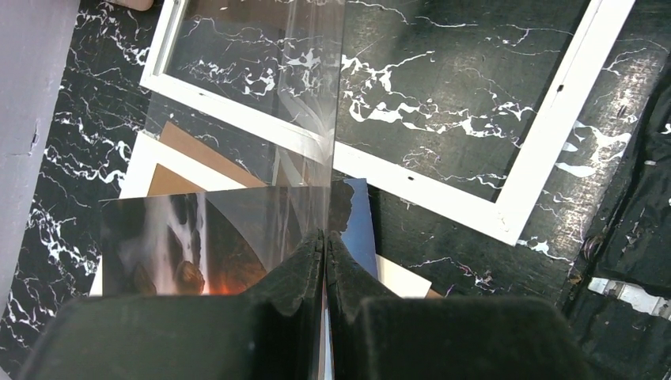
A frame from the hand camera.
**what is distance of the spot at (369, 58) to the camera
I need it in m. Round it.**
0.32 metres

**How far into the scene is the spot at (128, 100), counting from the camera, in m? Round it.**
0.46 metres

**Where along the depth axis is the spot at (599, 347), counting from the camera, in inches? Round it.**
10 inches

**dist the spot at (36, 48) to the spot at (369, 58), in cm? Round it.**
52 centimetres

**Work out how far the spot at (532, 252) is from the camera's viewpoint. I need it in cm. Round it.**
26 centimetres

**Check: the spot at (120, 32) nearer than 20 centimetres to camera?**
Nope

